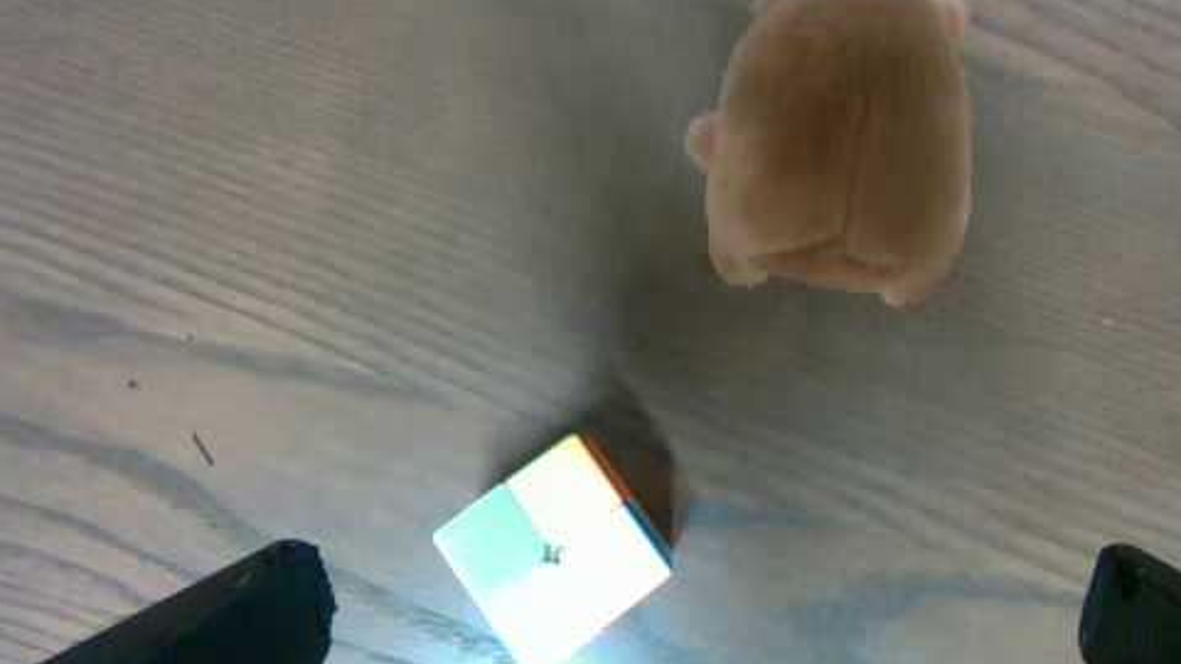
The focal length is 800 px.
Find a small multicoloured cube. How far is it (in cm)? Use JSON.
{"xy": [554, 549], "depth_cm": 22.4}
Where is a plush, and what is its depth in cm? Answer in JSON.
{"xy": [827, 146], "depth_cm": 22.7}
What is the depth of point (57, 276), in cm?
28.6
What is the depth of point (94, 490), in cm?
27.3
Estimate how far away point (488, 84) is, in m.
0.307
